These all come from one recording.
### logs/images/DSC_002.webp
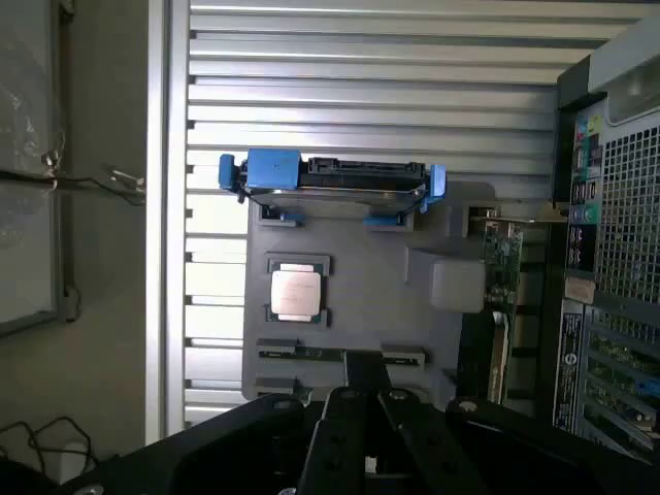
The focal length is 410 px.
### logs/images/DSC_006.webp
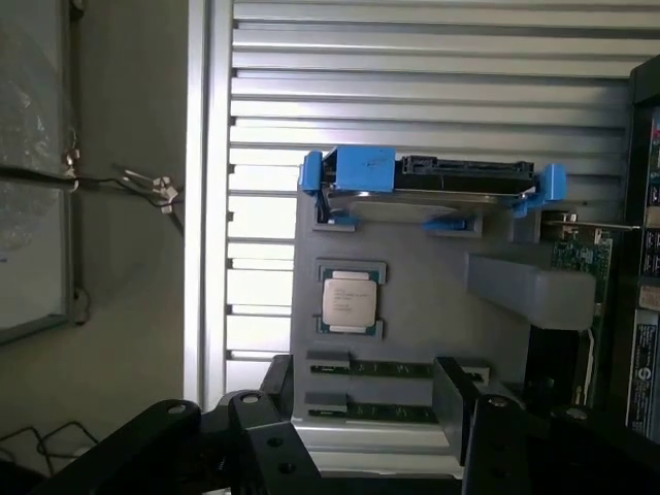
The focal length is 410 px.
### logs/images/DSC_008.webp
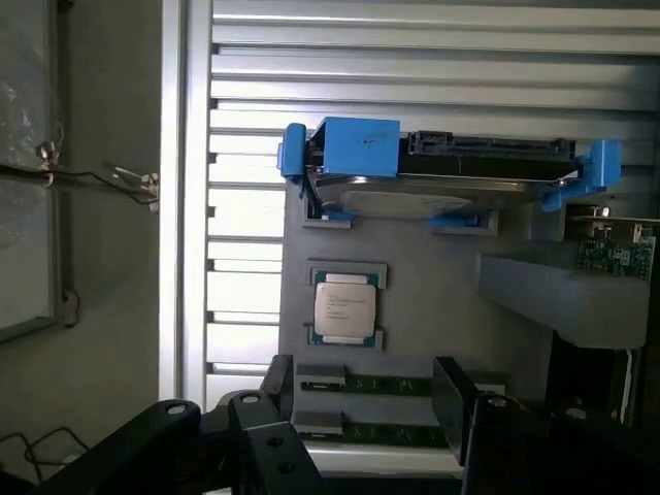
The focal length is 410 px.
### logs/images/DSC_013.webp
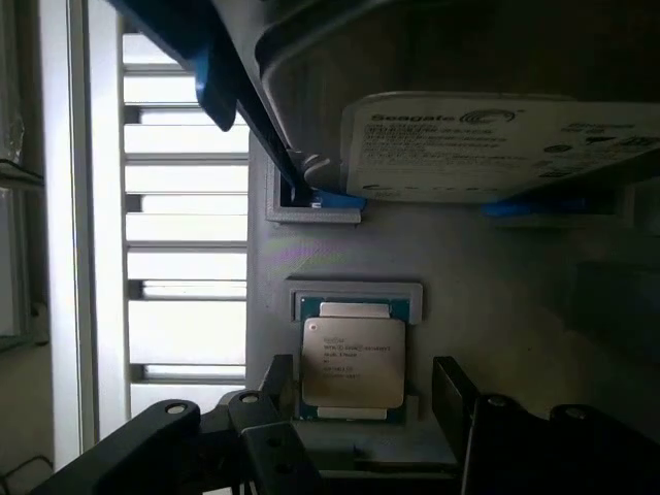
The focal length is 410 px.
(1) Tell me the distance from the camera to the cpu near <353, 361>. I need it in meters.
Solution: approximately 0.166 m
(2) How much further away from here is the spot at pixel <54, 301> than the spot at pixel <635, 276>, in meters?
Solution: approximately 0.046 m
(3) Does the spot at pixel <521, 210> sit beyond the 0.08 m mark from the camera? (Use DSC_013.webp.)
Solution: yes
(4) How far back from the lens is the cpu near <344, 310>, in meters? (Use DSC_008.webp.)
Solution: approximately 0.285 m
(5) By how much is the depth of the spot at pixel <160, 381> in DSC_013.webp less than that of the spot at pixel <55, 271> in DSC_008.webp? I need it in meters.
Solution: 0.860 m
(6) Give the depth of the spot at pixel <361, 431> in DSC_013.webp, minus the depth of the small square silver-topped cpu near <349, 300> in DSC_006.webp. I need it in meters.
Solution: -0.145 m
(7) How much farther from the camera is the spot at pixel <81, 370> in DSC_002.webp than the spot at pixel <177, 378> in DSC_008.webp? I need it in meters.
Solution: 0.921 m
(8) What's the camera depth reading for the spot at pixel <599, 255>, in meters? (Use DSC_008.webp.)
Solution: approximately 0.249 m
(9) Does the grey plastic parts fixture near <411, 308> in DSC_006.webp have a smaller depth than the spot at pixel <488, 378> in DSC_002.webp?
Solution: no
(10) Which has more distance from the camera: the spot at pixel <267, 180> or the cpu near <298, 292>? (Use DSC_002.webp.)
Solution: the cpu near <298, 292>
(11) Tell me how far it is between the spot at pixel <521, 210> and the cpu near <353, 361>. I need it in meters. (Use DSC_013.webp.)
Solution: approximately 0.091 m
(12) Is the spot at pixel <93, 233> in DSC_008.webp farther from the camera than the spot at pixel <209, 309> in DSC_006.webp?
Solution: yes
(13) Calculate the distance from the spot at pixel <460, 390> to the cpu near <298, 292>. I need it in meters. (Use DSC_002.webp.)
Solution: approximately 0.156 m
